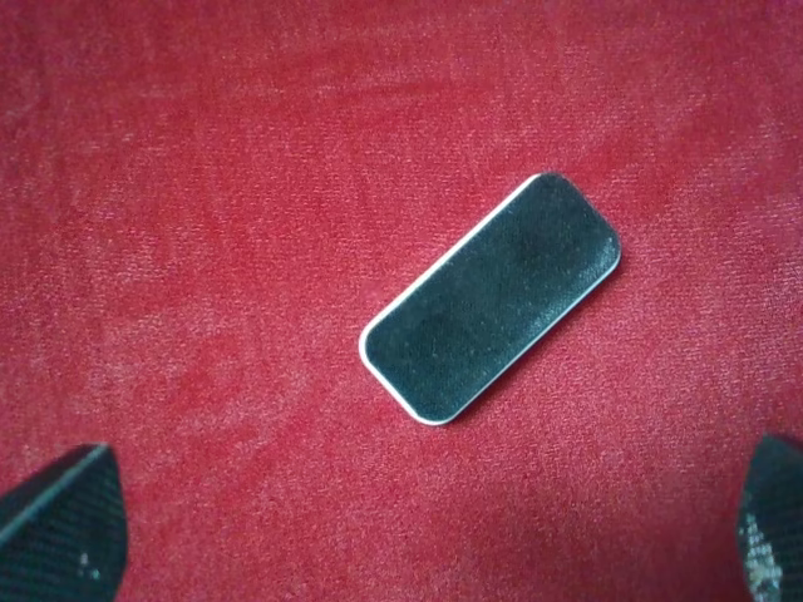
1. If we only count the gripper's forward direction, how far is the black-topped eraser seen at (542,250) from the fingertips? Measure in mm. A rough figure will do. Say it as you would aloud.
Two hundred twenty-five millimetres.
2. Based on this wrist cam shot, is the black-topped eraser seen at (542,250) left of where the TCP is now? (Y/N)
N.
